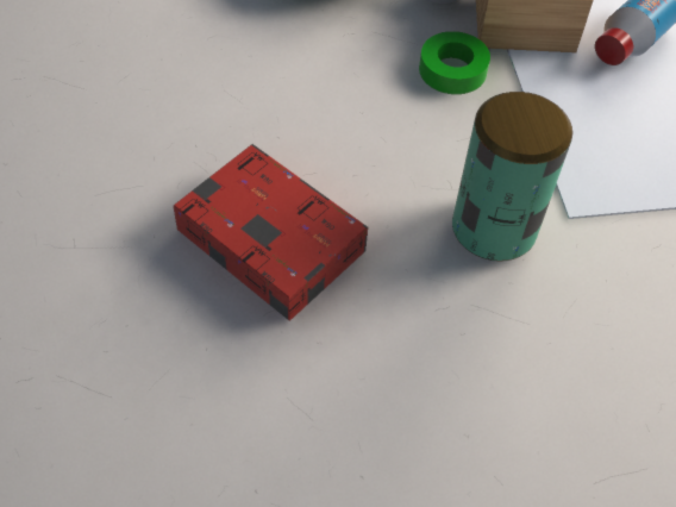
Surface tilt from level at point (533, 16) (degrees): 90
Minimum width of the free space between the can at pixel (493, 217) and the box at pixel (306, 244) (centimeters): 7.0
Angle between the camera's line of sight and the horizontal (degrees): 55
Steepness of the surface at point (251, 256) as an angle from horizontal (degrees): 1
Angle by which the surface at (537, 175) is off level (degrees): 90
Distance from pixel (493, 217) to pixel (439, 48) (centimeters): 21.9
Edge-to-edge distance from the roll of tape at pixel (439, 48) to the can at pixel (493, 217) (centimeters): 11.4
